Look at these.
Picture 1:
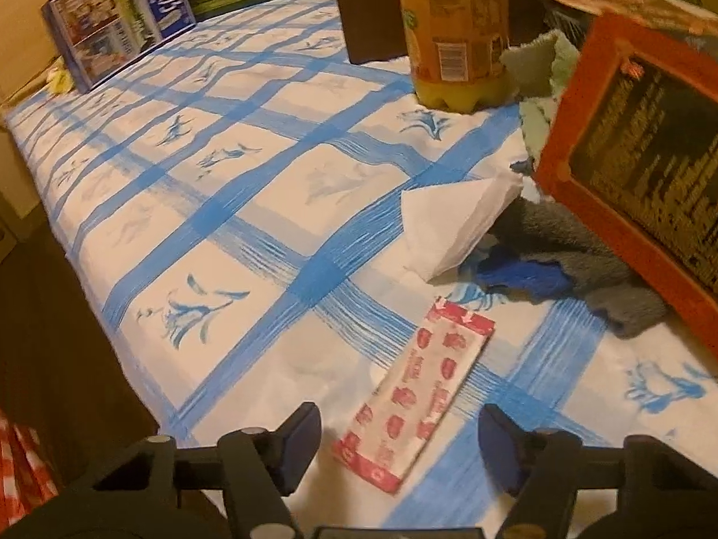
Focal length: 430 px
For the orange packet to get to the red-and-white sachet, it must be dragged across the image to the left.
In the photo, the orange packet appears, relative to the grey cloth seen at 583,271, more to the right.
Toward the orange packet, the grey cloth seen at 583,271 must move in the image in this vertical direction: up.
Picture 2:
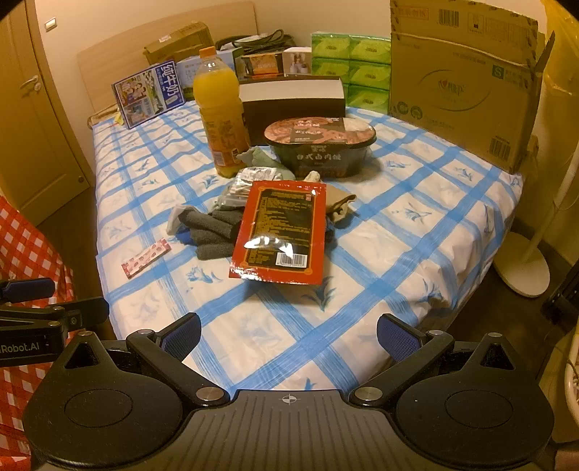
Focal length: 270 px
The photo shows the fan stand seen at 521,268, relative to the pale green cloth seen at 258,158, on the right.
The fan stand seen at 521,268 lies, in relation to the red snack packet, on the right side of it in the image.
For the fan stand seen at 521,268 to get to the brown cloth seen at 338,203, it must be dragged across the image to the left.
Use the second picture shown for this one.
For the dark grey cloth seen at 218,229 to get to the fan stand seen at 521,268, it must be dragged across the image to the right.
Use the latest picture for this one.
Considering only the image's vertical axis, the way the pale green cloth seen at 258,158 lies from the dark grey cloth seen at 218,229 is up.
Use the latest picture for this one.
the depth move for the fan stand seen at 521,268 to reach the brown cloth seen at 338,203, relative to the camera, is closer
